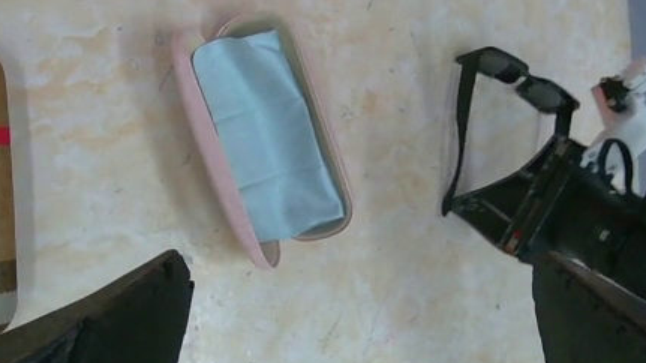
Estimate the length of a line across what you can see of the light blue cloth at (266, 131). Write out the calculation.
Actual size ≈ 14.0 cm
Endpoints: (231, 37), (303, 231)
Size in the image = √((303 − 231)² + (231 − 37)²) = 207 px
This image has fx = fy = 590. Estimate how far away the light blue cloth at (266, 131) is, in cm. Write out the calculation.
Distance from the camera = focal length × actual size ÷ size in the image = 590 × 14.0 ÷ 207 = 39.9 cm
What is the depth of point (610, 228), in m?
0.40
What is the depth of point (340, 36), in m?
0.47
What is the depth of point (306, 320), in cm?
43.9
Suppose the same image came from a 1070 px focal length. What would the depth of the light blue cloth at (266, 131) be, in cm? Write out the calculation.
Distance from the camera = focal length × actual size ÷ size in the image = 1070 × 14.0 ÷ 207 = 72.4 cm
